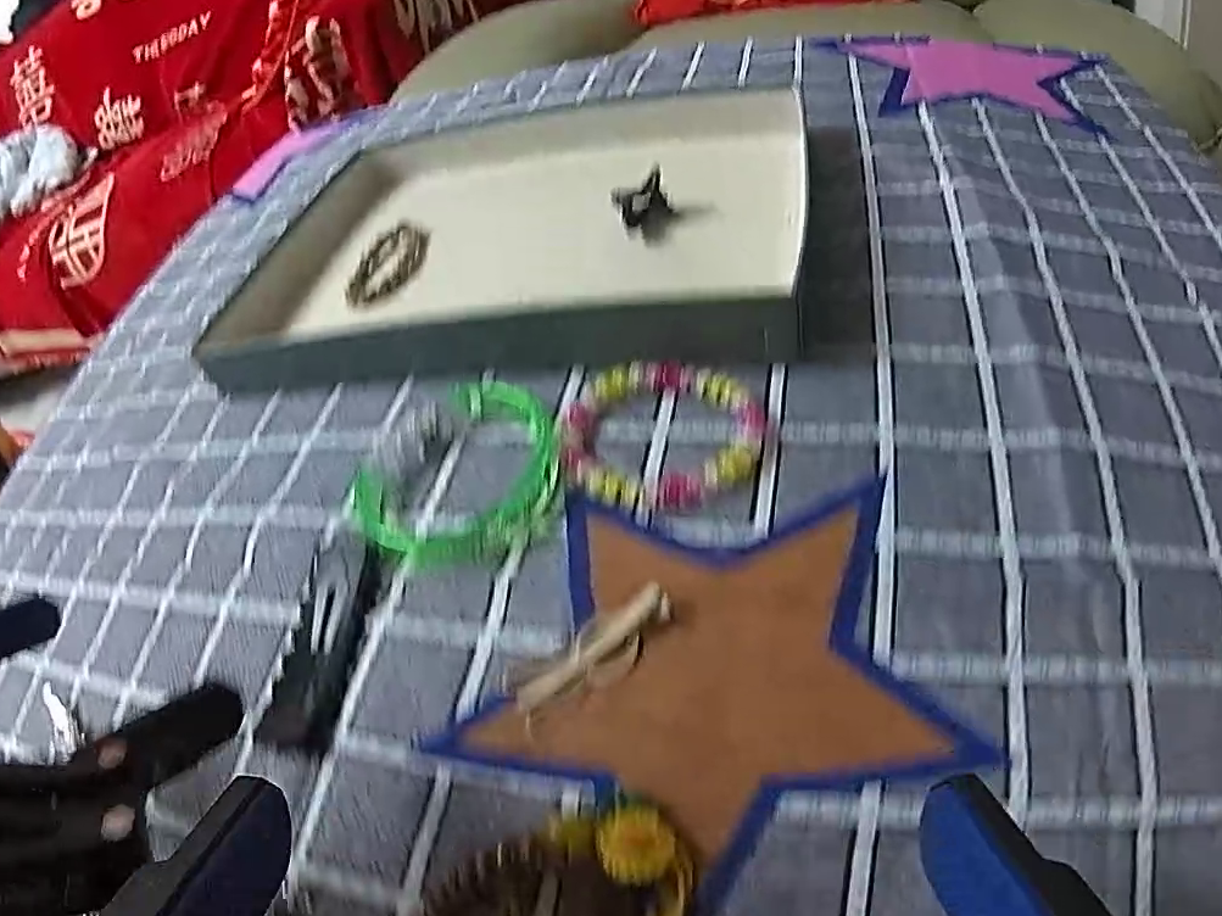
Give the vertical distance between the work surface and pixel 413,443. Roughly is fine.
0 cm
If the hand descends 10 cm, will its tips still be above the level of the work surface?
no
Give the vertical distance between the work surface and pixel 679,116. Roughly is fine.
2 cm
